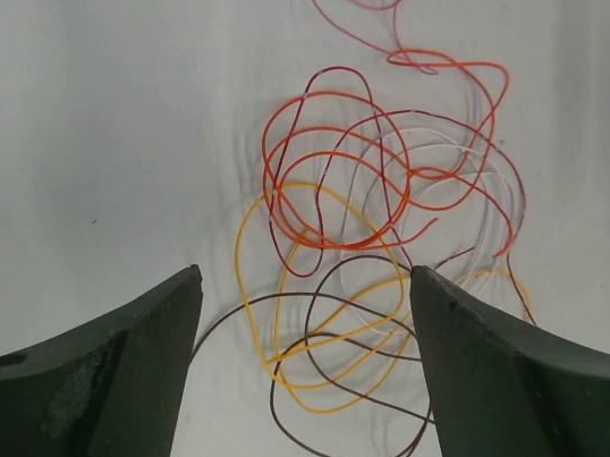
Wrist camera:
Query: So how far away from us is the surface at x=509, y=304 in this picture in centimetres?
Result: 31
Query: From this vantage point, how far off is the surface at x=270, y=93 in centimetres?
Result: 25
Query: From where this photo was taken, how far away is the surface at x=277, y=199 in centimetres?
Result: 25
Query: Please compute the straight-line distance between the surface at x=181, y=233 and the surface at x=265, y=191. Give it in centimetres.
Result: 5
Query: The surface at x=265, y=191 — depth in centimetres?
Result: 25
Query: Depth reading at the surface at x=288, y=140 in centimetres?
Result: 25
Query: Give me the depth of the surface at x=209, y=5. Give it in centimetres.
Result: 23
